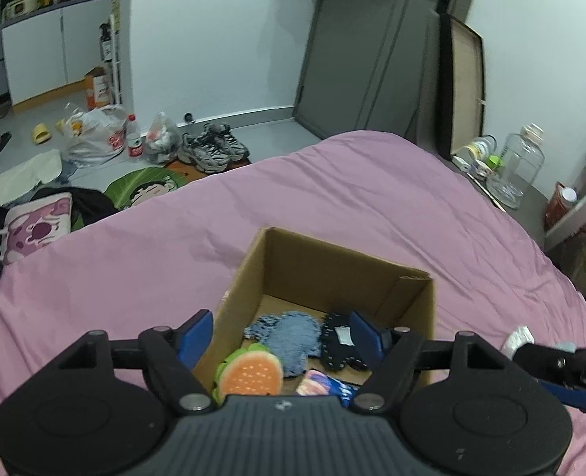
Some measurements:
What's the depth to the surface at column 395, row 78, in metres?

Approx. 1.094 meters.

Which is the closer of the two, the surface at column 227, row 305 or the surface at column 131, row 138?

The surface at column 227, row 305.

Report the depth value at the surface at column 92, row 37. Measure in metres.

Approx. 1.406 meters.

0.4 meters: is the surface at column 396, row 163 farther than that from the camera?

Yes.

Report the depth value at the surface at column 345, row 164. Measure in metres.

Approx. 0.510 meters.

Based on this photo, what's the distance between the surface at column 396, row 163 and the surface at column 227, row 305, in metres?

Approx. 0.465 meters.

